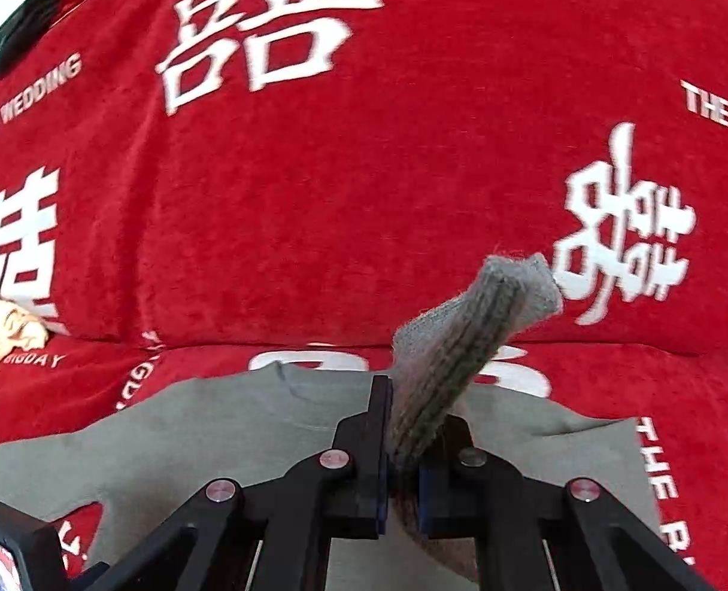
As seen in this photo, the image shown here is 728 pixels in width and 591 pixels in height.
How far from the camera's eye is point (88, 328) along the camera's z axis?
0.44 meters

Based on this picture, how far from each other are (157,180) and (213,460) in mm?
297

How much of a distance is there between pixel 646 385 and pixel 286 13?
54.9 centimetres

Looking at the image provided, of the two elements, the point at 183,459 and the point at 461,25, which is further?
the point at 183,459

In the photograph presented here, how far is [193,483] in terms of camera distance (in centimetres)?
28.0

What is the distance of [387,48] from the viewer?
0.27 meters

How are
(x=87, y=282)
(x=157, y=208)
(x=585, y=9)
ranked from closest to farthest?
1. (x=585, y=9)
2. (x=157, y=208)
3. (x=87, y=282)

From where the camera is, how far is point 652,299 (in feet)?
1.05

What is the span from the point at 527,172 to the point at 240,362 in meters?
0.38

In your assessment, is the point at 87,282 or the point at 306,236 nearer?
the point at 306,236

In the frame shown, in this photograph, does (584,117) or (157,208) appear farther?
(157,208)

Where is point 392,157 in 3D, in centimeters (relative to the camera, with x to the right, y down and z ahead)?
(2.3, -12.1, 30.5)

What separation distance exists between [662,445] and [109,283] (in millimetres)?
662

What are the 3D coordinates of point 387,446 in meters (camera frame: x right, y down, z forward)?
(0.005, 0.036, 0.083)

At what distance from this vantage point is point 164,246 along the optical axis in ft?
1.22

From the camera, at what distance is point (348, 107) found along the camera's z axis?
0.30 meters

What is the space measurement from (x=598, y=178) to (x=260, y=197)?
0.32 m

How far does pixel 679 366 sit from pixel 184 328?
2.119 ft

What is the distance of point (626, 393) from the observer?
0.32 metres

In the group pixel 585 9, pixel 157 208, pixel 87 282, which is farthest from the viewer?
pixel 87 282

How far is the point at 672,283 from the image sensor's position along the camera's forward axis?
308mm

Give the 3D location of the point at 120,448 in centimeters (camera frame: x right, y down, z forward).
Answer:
(-26.9, 16.4, 31.2)

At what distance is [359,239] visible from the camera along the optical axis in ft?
1.09
